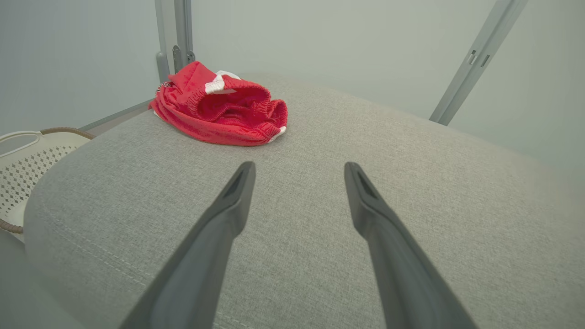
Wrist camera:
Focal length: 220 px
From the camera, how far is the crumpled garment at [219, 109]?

27.6cm

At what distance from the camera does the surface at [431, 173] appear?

28.4cm

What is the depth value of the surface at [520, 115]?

65.8cm

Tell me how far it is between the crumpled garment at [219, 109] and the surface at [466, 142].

41.5cm

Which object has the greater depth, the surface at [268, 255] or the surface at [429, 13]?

the surface at [429, 13]

